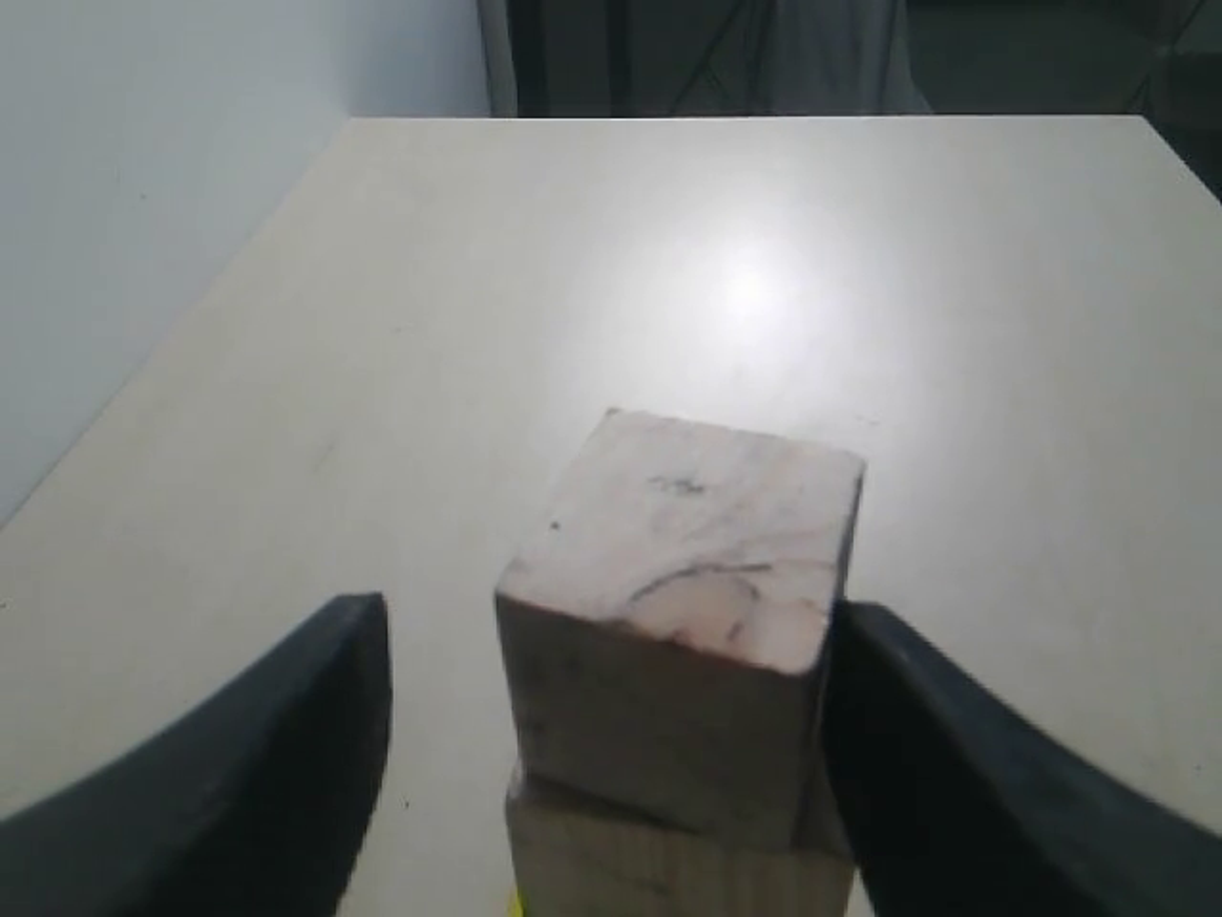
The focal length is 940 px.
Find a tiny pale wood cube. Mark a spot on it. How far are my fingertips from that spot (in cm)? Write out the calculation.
Where the fingertips would meet: pixel (619, 666), depth ≈ 12.0 cm
Tiny pale wood cube: pixel (663, 606), depth ≈ 11.0 cm
Forward = object depth - fingertip depth = 11.0 - 12.0 = -1.0 cm
Right of the fingertips ≈ 0.5 cm
Down from the fingertips ≈ -1.0 cm
Total distance = √(forward² + right² + down²) = √((-1.0)² + 0.5² + (-1.0)²) = 1.5 cm
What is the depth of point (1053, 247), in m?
0.639
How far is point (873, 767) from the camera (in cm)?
10.2
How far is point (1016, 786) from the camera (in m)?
0.078
